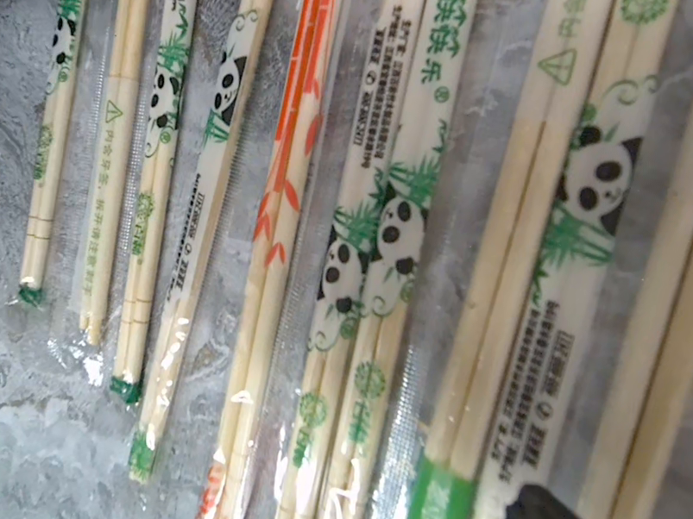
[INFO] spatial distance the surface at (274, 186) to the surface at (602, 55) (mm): 79
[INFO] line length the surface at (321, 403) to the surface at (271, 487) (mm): 31
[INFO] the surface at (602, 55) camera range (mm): 125
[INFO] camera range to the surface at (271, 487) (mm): 164
